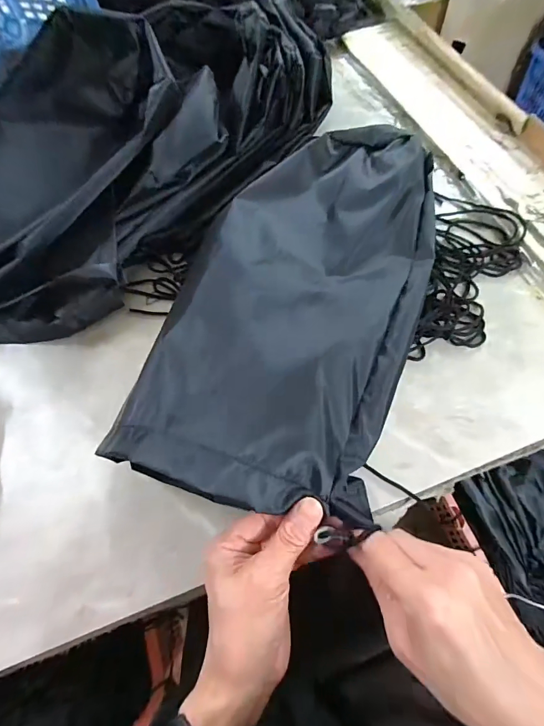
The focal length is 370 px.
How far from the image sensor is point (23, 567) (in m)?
0.333

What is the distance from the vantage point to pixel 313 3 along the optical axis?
2.092 feet

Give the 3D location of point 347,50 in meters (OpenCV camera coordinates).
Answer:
(0.133, -0.549, 0.661)

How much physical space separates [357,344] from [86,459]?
0.286 m

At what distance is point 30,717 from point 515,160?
1092mm

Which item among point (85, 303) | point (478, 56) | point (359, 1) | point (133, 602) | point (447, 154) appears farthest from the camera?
point (478, 56)

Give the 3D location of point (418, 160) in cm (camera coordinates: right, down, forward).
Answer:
(15.0, -20.6, 37.9)

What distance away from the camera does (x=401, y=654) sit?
0.670 feet

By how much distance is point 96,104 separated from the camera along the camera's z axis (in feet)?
1.559

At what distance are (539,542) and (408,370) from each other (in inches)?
24.45

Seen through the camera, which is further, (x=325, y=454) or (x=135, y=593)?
(x=135, y=593)

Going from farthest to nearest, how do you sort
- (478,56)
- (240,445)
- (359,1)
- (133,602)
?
(478,56) → (359,1) → (133,602) → (240,445)

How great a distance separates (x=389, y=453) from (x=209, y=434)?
7.68 inches

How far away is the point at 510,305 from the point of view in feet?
1.366

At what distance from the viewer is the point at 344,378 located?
0.896ft

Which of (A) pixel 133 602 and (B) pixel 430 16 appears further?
(B) pixel 430 16

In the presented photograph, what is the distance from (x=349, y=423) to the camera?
268 mm

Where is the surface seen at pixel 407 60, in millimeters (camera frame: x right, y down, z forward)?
(230, -509, 632)

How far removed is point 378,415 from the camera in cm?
27.9

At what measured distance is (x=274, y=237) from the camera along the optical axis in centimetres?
37.3

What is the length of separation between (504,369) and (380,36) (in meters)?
0.637

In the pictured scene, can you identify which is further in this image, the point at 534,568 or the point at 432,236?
the point at 534,568

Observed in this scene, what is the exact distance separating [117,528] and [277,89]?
0.552 metres
